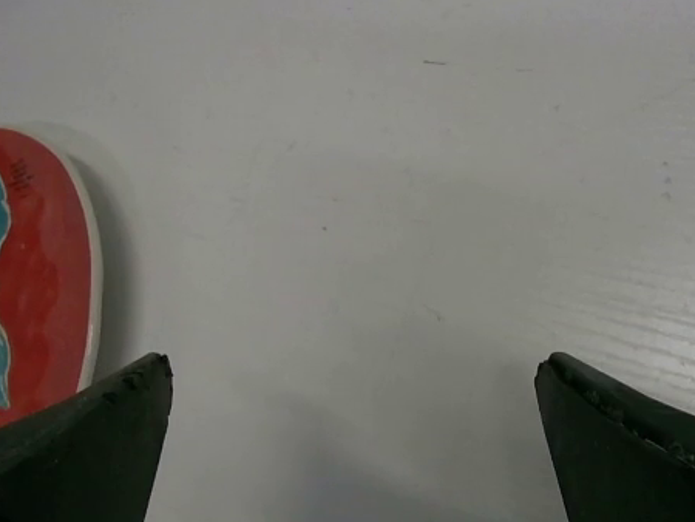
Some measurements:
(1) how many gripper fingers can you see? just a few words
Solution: two gripper fingers
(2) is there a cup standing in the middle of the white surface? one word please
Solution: no
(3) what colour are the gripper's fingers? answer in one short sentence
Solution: the gripper's fingers are black.
(4) Which is farther out, the spot at column 556, row 521 or the spot at column 402, row 275?
Solution: The spot at column 402, row 275.
